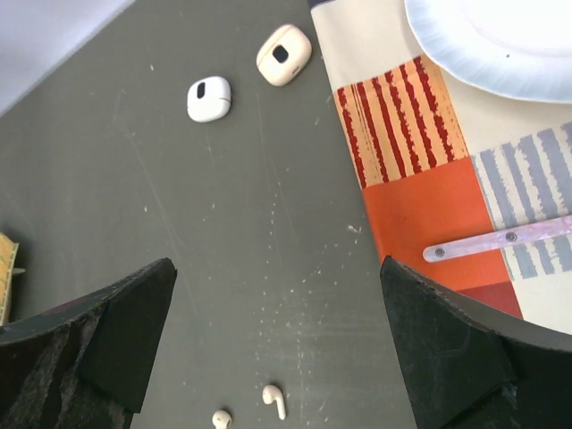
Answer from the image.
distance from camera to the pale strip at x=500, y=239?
23.8 centimetres
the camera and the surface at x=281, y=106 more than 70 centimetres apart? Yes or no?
No
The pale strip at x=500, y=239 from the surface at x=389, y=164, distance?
9.7 centimetres
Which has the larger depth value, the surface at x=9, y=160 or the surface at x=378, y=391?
The surface at x=9, y=160
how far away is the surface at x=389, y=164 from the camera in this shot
28.1 centimetres
